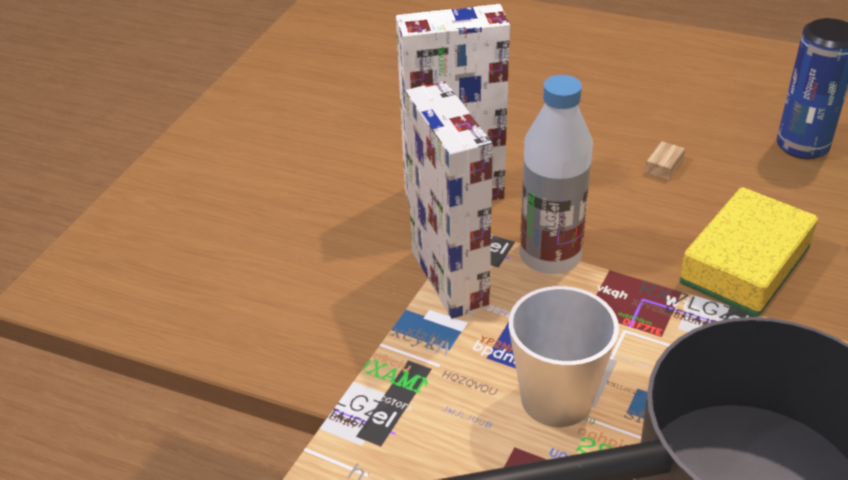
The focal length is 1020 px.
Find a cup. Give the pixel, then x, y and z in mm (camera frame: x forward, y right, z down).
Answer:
(561, 337), at (799, 108, 76)

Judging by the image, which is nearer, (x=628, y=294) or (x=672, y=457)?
(x=672, y=457)

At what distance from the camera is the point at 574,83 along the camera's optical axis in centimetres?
81.5

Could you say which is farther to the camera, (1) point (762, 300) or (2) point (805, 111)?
(2) point (805, 111)

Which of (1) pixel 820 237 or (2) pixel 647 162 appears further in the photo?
(2) pixel 647 162

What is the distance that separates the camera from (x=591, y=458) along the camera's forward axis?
2.071 feet

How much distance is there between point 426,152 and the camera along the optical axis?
0.81 metres

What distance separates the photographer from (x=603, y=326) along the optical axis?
0.77 metres

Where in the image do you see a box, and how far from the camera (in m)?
(450,197), 0.783 m

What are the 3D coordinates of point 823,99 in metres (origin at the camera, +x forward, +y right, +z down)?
(0.977, 0.382, -0.134)

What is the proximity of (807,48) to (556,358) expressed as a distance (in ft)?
1.32

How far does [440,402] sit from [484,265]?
0.12m

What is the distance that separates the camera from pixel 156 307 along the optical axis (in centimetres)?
89.2

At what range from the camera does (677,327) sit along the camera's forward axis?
0.86 metres

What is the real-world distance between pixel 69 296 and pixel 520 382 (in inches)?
16.32

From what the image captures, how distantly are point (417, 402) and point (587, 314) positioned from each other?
15.0 cm

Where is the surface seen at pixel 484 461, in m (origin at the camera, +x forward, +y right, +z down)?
(0.759, 0.045, 0.165)

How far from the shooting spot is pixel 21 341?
0.90m

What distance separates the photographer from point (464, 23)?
870 millimetres
